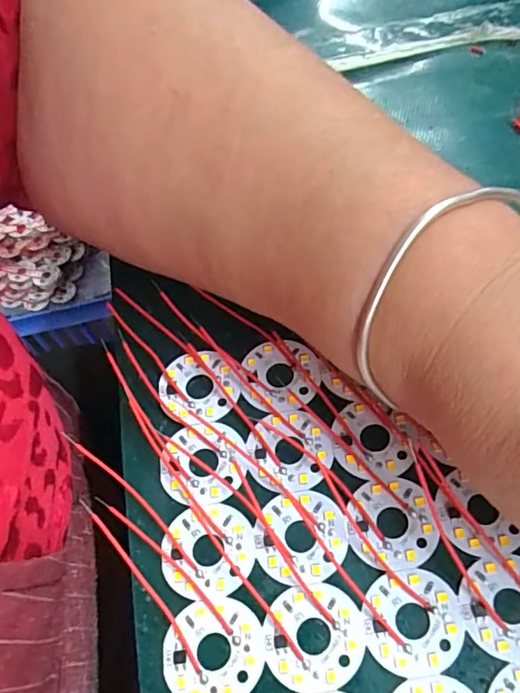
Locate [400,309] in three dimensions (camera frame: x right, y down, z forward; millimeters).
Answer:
(37, -9, 132)

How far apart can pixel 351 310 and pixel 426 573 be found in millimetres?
87

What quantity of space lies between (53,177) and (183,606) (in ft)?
0.488

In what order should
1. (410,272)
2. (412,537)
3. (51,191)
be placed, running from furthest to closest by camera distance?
(51,191) → (412,537) → (410,272)

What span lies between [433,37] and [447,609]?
0.303 meters

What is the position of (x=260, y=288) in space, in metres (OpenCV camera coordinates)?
(0.001, -0.017, 0.166)

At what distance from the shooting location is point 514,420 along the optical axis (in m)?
0.110

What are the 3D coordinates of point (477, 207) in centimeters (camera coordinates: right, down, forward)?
(6.0, -3.6, 13.8)

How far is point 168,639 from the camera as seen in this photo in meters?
0.150

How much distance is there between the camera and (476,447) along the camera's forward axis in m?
0.119

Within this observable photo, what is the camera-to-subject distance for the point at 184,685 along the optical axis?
14.2cm

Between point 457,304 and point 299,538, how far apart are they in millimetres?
91

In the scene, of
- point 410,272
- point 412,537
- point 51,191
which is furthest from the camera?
point 51,191

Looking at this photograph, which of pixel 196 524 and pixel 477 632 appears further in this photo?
pixel 196 524

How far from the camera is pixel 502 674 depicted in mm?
130

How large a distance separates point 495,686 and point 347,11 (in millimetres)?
360

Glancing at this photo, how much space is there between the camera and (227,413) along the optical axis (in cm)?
19.2

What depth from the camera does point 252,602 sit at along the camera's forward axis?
0.153m

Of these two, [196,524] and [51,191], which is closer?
[196,524]

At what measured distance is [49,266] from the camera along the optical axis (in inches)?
24.92

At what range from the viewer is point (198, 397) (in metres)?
0.197

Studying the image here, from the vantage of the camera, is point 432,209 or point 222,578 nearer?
point 432,209

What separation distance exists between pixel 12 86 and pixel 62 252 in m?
0.466
